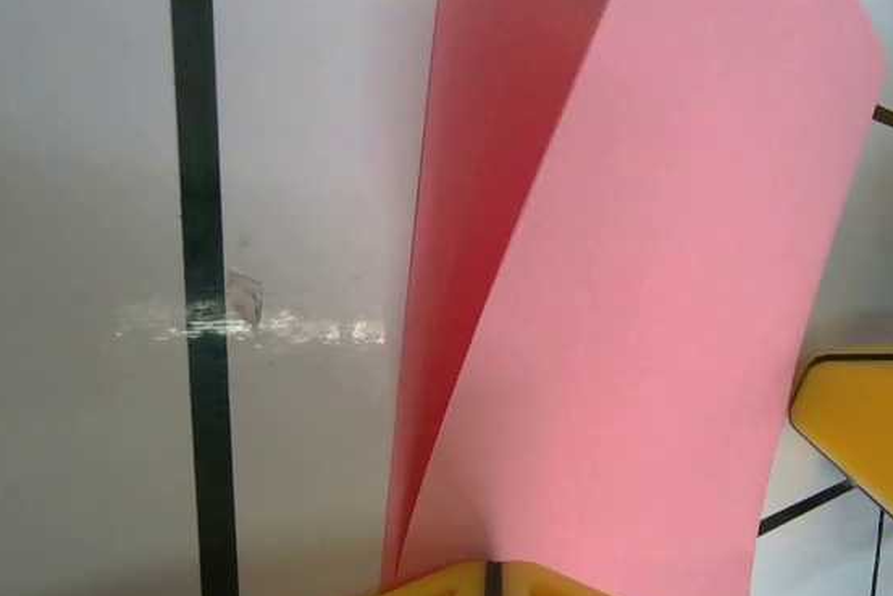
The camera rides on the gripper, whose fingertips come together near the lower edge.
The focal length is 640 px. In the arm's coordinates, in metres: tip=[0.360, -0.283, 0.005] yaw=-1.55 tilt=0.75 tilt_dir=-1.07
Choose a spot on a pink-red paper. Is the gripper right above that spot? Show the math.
Pink-red paper: pixel (593, 441)
Where the gripper would land: (481, 587)
Gap right in the picture ~ 0.022 m
Gap up in the picture ~ 0.019 m
Picture right, in the arm's axes = (cos(yaw), sin(yaw)) = (cos(-1.55), sin(-1.55)) = (0.021, -1.000)
Picture up, in the arm's axes = (-sin(yaw), cos(yaw)) = (1.000, 0.021)
Move = gap right * picture right + gap up * picture up = 0.022 * (0.021, -1.000) + 0.019 * (1.000, 0.021) = (0.019, -0.022) m
Target = tip + move = (0.360, -0.283) + (0.019, -0.022) = (0.379, -0.305) m
Distance to move = sqrt(0.019**2 + (-0.022)**2) = 0.029 m
Lined up (within 0.02 m)? 0.029 >= 0.02, so no
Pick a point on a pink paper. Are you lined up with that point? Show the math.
Pink paper: pixel (514, 29)
Where the gripper would land: (481, 587)
Gap right in the picture ~ 0.006 m
Gap up in the picture ~ 0.080 m
Picture right, in the arm's axes = (cos(yaw), sin(yaw)) = (cos(-1.55), sin(-1.55)) = (0.021, -1.000)
Picture up, in the arm's axes = (-sin(yaw), cos(yaw)) = (1.000, 0.021)
Move = gap right * picture right + gap up * picture up = 0.006 * (0.021, -1.000) + 0.080 * (1.000, 0.021) = (0.080, -0.004) m
Target = tip + move = (0.360, -0.283) + (0.080, -0.004) = (0.440, -0.287) m
Distance to move = sqrt(0.080**2 + (-0.004)**2) = 0.080 m
Lined up (within 0.02 m)? 0.080 >= 0.02, so no
